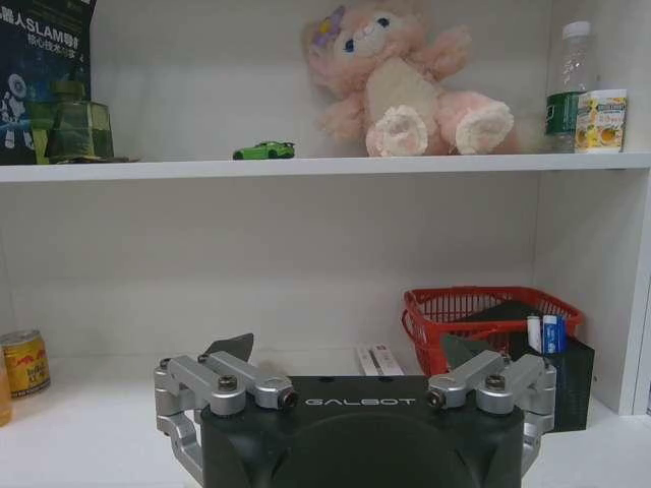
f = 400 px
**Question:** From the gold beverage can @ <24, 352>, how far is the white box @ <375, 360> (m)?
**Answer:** 0.542 meters

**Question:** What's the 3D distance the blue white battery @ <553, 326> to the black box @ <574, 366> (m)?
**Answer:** 0.060 meters

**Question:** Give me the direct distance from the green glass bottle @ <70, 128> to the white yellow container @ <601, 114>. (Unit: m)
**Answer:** 0.706 meters

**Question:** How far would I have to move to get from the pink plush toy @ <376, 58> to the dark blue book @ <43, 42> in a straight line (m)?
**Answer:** 0.477 meters

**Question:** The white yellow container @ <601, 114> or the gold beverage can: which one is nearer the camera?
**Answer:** The white yellow container

